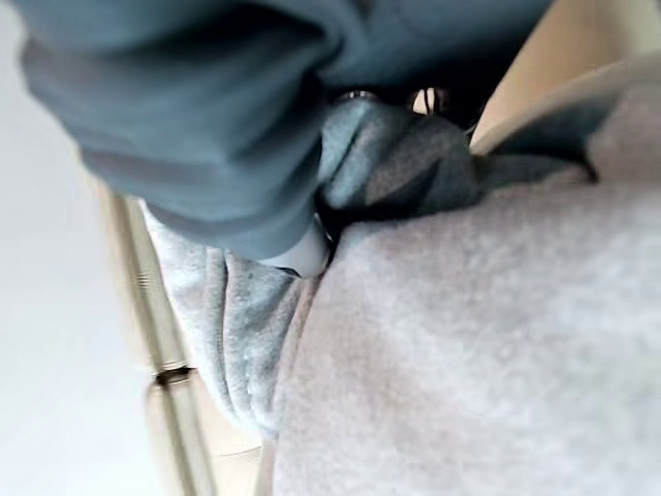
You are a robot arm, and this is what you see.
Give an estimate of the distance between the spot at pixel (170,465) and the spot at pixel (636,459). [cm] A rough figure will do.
94 cm
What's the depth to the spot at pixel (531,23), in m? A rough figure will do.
0.06 m
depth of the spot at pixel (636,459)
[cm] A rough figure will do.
5 cm
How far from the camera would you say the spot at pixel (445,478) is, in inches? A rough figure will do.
3 in
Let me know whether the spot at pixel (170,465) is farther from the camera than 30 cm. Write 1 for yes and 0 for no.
1
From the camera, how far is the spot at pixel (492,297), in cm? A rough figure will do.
7 cm
